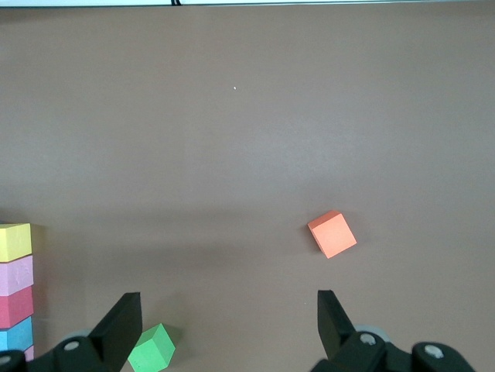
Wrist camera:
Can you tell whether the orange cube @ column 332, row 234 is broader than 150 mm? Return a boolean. false
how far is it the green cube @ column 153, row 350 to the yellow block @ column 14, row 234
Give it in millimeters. About 342 mm, straight-line.
